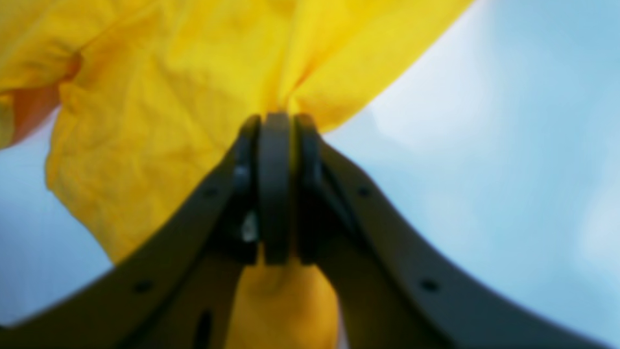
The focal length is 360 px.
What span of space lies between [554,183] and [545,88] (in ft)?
0.096

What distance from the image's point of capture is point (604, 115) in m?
0.107

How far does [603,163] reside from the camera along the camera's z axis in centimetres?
10.8

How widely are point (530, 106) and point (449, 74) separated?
27 millimetres

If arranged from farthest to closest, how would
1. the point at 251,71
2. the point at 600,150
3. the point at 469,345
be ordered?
the point at 251,71, the point at 600,150, the point at 469,345

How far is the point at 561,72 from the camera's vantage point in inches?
4.37

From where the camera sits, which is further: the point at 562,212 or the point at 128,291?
the point at 562,212

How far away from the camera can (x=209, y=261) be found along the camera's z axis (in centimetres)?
7.1

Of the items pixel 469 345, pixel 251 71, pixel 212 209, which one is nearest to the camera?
pixel 469 345

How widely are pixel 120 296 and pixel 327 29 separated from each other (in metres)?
0.118

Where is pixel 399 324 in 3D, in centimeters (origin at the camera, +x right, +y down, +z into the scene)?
(1.5, 2.5, 6.2)

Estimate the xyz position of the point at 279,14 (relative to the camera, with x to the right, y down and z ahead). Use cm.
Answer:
(-1.4, -7.1, 15.3)

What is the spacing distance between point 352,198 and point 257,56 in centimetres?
10.2

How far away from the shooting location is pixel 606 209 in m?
0.108

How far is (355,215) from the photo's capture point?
76 mm

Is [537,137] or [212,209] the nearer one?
[212,209]

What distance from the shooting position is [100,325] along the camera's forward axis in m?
0.050

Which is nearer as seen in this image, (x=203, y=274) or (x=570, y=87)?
(x=203, y=274)

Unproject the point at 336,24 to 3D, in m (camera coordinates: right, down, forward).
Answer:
(0.010, -0.059, 0.137)

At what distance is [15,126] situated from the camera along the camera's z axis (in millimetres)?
263

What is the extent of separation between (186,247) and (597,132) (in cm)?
11.8

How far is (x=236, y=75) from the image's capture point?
6.19 inches

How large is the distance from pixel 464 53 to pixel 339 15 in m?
0.048
